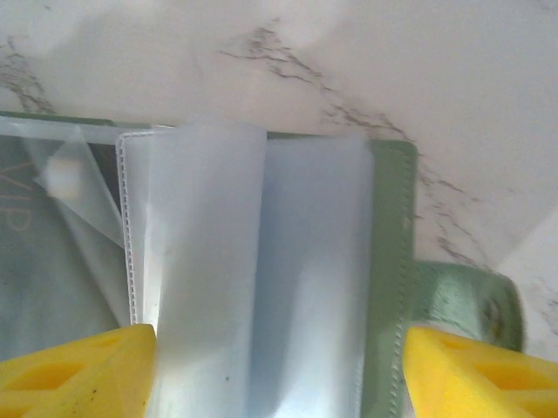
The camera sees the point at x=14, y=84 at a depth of 11 cm.
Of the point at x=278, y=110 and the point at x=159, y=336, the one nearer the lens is the point at x=159, y=336.
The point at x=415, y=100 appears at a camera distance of 12 cm.
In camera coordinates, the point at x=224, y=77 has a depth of 12 cm.
